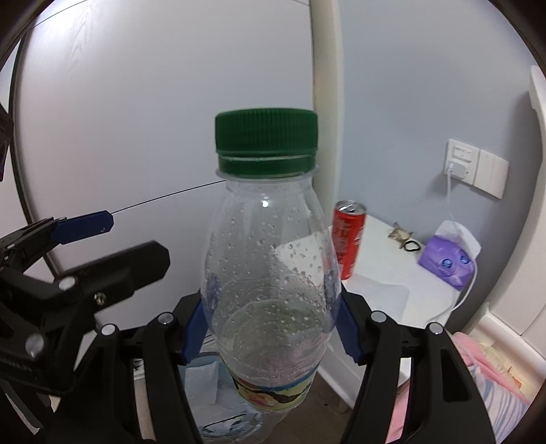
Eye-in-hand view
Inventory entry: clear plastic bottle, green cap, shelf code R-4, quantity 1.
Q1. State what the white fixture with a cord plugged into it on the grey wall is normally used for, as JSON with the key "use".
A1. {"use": "supplying electrical power to plugged-in devices"}

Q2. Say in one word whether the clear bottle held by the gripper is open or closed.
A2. Closed

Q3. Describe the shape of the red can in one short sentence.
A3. The red can is a cylinder.

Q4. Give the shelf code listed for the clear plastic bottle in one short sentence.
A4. The shelf code is R-4.

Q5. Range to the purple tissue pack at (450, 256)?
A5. 12.4 in

